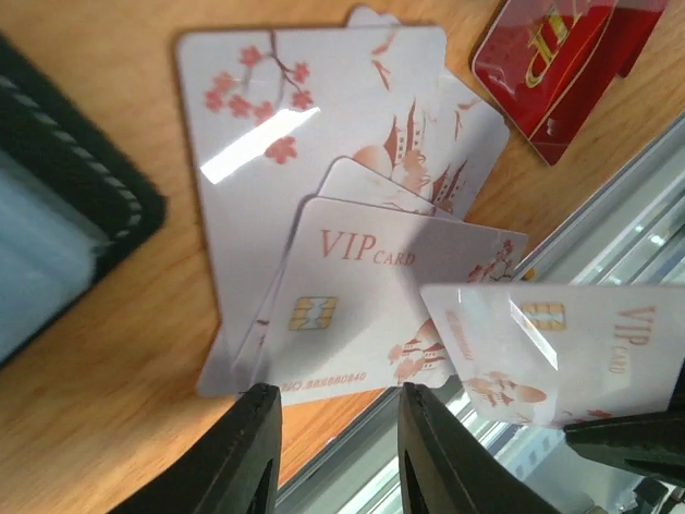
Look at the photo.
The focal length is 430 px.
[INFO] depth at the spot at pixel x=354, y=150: 8.6cm
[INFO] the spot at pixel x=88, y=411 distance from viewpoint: 8.1cm
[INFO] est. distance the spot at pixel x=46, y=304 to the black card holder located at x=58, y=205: 1.4cm
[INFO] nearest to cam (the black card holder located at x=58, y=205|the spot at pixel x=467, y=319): the black card holder located at x=58, y=205
